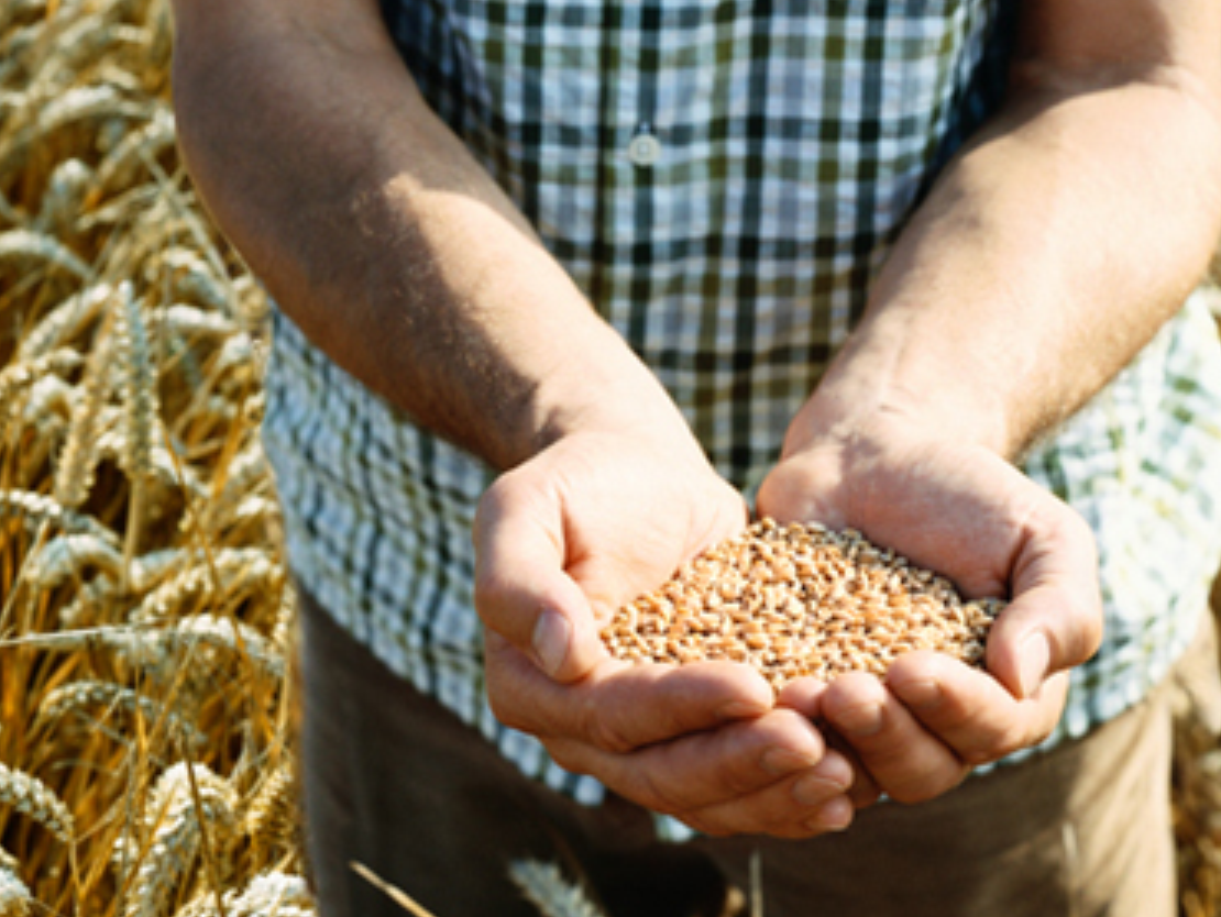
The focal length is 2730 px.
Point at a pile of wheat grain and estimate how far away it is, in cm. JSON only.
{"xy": [800, 608], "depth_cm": 77.5}
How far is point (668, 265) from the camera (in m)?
0.875
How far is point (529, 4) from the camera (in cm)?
85.2
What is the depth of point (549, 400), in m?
0.760
